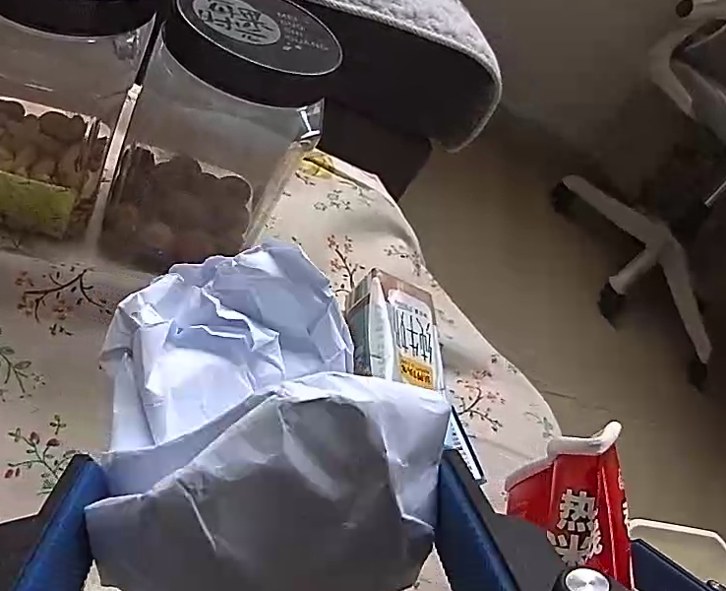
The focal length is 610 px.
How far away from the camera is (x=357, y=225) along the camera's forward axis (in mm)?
466

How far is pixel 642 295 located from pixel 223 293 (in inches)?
57.23

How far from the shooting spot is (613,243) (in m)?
1.479

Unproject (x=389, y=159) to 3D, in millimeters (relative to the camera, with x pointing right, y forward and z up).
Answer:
(33, 710, 161)

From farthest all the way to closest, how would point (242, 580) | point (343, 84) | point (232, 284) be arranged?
1. point (343, 84)
2. point (232, 284)
3. point (242, 580)

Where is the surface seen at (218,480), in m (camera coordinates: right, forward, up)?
(-0.022, 0.091, -0.029)

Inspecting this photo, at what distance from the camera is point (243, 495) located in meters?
0.093

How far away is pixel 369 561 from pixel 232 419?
3.5 centimetres

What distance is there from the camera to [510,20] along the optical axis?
1248 mm

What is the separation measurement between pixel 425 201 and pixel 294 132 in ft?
2.710

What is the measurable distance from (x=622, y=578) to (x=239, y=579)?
167mm

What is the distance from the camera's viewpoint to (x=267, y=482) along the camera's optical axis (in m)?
0.093

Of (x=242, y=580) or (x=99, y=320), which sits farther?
(x=99, y=320)

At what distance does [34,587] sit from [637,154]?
1650 mm

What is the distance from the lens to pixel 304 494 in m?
0.095

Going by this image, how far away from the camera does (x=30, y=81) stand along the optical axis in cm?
24.0

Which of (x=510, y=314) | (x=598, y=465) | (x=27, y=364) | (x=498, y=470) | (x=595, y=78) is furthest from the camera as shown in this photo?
(x=595, y=78)

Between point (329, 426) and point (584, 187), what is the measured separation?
1.436 metres

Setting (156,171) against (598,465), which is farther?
(156,171)

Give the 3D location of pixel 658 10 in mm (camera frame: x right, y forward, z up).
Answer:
(747, 1240, 685)

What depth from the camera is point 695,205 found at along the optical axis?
1283 mm

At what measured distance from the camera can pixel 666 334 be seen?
134.4 cm

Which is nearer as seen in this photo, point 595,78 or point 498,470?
point 498,470
